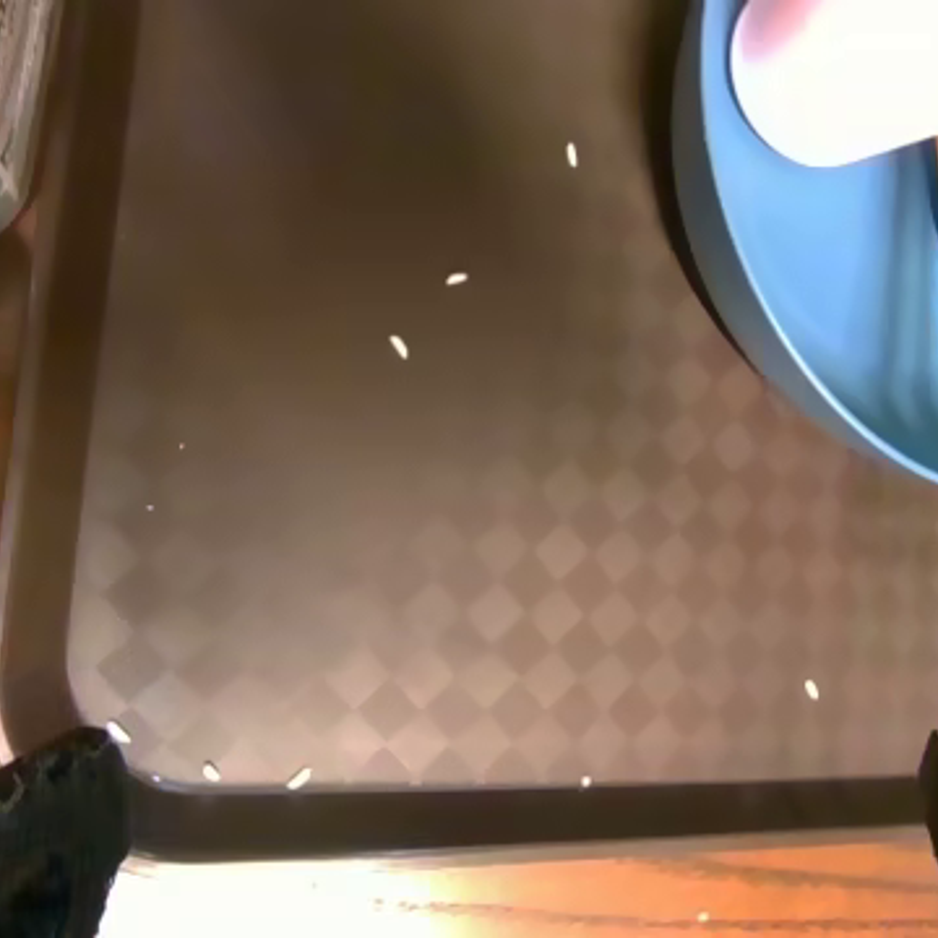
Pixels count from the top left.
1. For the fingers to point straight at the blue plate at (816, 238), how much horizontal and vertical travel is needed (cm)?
9.3 cm right and 2.1 cm up in the tool frame.
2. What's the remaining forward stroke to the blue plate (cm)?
19.9 cm ahead.
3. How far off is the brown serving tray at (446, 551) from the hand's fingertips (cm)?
It's 13.0 cm.
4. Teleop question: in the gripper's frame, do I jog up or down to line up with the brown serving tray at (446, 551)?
In the gripper's frame, the vertical direction toward the brown serving tray at (446, 551) is down.
